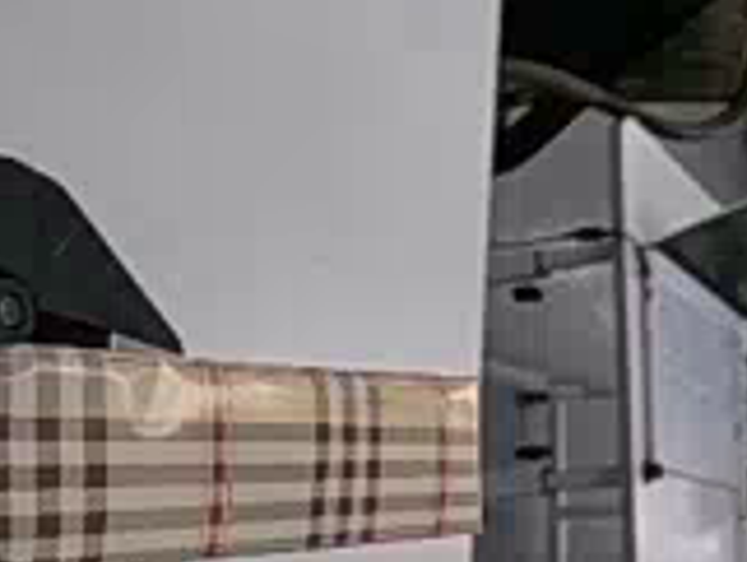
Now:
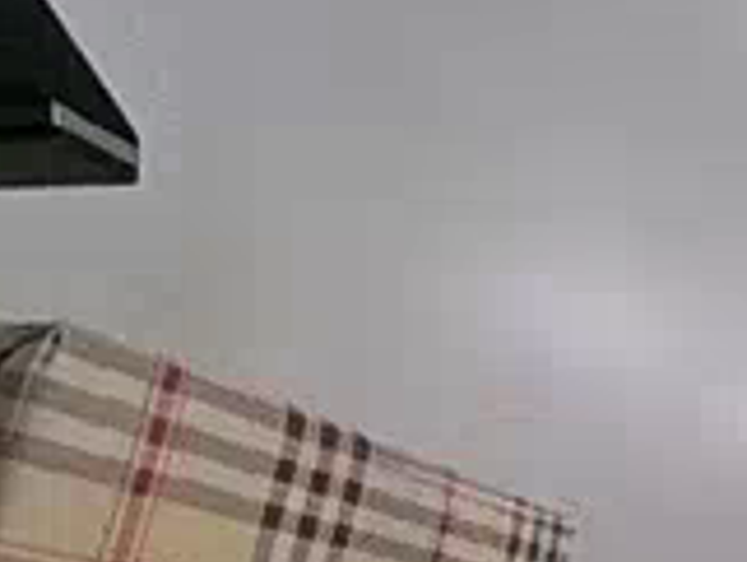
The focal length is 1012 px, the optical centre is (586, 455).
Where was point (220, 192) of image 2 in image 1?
out of view
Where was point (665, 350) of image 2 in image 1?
out of view
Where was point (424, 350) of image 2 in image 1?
out of view
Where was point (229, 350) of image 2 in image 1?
out of view
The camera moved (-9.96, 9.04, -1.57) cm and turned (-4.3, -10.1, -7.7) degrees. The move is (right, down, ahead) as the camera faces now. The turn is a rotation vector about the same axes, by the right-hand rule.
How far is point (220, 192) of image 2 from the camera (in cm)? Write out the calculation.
Same point in image 1: out of view, so can't triangulate
Depth ≈ 23.5 cm
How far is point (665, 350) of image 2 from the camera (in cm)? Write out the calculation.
Same point in image 1: out of view, so can't triangulate
Depth ≈ 41.6 cm
